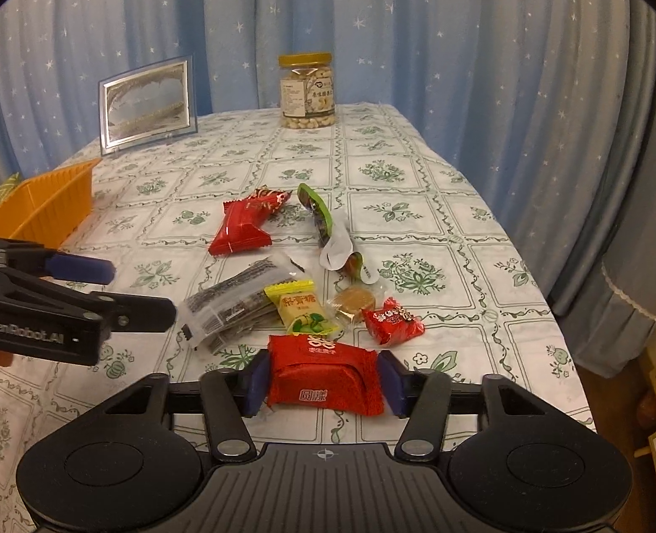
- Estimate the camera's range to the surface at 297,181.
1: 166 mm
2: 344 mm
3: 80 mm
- 2
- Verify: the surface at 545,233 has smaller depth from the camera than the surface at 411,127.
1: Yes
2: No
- 2
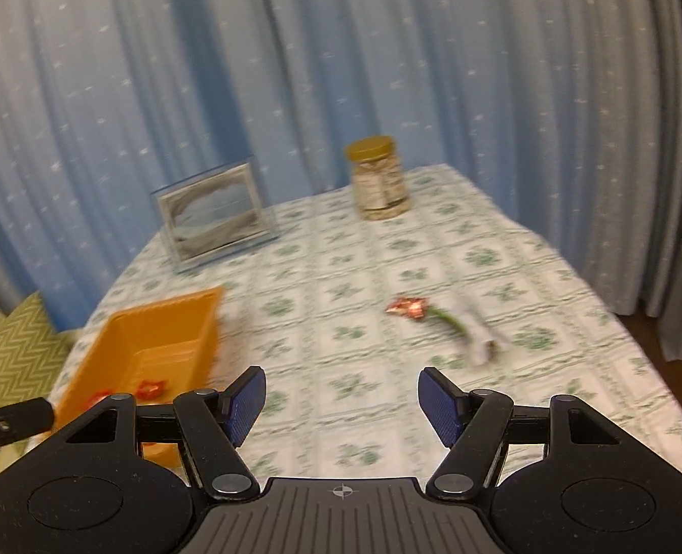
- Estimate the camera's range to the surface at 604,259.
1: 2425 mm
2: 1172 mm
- 2
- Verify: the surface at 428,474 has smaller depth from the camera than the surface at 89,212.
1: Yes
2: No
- 1
